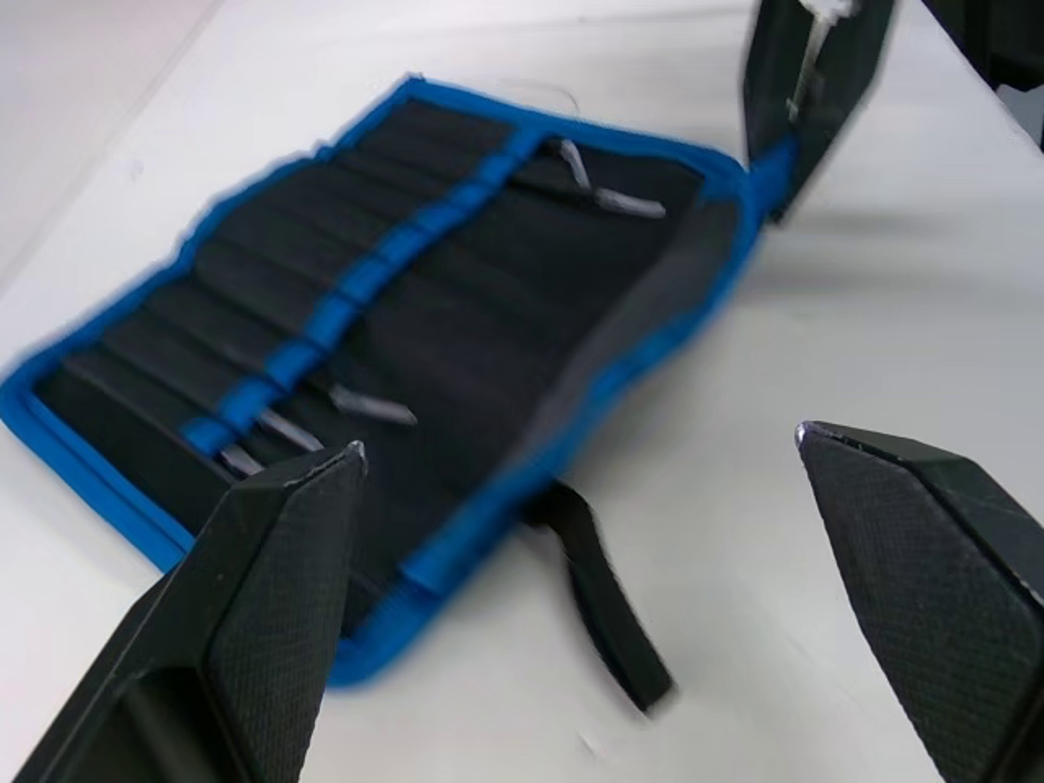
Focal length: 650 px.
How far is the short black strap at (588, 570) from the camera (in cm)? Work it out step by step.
True size ~ 5.5 cm
Opposite edges: (546, 492), (660, 701)
Size in the image = sqrt((660 - 546)**2 + (701 - 492)**2) = 238 px
Distance from the camera = focal length * true size / size in the image = 650 * 5.5 / 238 = 15.0 cm
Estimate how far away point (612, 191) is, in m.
0.24
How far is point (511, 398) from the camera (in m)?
0.18
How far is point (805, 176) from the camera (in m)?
0.18
